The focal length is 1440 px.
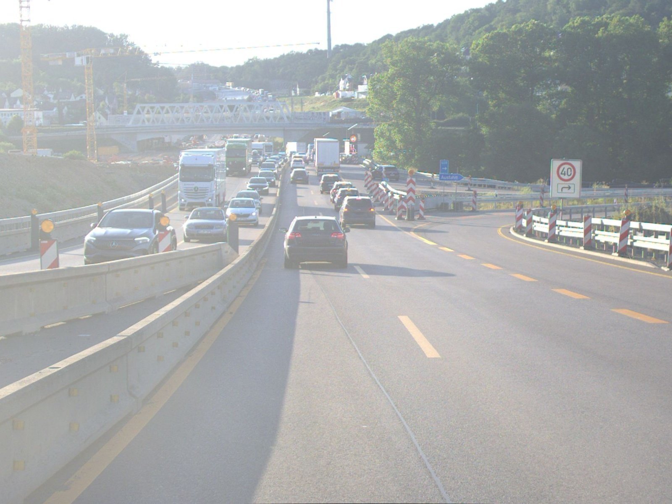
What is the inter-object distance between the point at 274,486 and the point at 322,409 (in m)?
3.36

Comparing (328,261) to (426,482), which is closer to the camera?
(426,482)

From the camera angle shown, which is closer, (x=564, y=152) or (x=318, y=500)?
(x=318, y=500)

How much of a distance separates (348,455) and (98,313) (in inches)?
496

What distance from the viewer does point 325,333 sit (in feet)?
63.5

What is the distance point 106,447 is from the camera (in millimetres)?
9827

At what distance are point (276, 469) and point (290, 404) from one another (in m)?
3.17

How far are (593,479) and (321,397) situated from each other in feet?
14.2

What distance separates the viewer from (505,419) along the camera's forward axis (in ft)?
37.2

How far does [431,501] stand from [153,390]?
4400 millimetres

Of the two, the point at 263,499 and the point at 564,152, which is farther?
the point at 564,152

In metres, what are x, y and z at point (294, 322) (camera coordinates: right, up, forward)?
(-0.61, -1.03, 21.26)

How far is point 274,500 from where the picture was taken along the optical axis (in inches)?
314

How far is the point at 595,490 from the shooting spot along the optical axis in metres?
8.26

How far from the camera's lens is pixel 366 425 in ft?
35.6

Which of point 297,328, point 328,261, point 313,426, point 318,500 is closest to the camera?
point 318,500

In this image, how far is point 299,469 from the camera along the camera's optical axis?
9.00m

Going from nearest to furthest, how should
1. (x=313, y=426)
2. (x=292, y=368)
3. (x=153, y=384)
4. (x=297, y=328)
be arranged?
(x=313, y=426) < (x=153, y=384) < (x=292, y=368) < (x=297, y=328)

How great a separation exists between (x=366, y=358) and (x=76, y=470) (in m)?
7.44

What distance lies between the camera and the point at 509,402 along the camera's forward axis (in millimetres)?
12158

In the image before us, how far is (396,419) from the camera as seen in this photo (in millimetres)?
11217

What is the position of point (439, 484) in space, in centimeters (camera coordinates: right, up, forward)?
(62, -137, 851)

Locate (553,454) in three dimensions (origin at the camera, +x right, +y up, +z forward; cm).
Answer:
(145, -134, 960)
